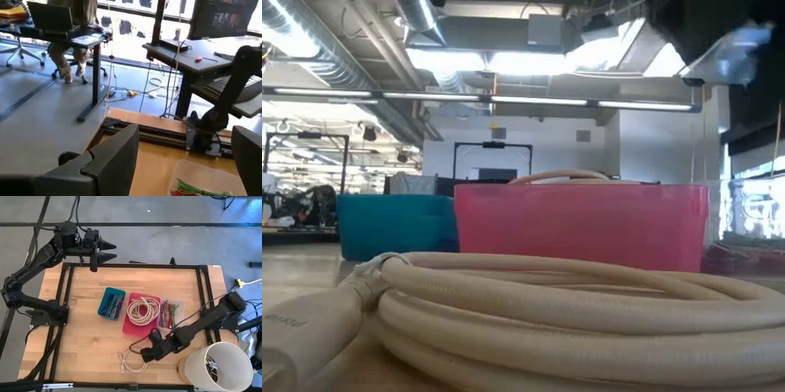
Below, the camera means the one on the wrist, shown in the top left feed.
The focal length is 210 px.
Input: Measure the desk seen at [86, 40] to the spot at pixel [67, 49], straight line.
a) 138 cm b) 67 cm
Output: b) 67 cm
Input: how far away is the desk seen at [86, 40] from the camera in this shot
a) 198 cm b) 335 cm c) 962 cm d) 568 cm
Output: a) 198 cm
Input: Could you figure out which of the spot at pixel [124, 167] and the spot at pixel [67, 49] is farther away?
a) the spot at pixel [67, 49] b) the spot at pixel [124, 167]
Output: a) the spot at pixel [67, 49]
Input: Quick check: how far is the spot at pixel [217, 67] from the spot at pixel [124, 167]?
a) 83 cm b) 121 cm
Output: b) 121 cm
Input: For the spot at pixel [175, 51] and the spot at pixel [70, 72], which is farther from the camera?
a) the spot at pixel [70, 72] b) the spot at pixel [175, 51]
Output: a) the spot at pixel [70, 72]
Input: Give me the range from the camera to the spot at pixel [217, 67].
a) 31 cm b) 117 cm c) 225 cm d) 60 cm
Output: b) 117 cm
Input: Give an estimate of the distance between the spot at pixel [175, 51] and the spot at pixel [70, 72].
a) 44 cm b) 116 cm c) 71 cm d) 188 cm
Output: d) 188 cm
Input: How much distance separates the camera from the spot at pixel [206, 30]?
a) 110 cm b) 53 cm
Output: a) 110 cm
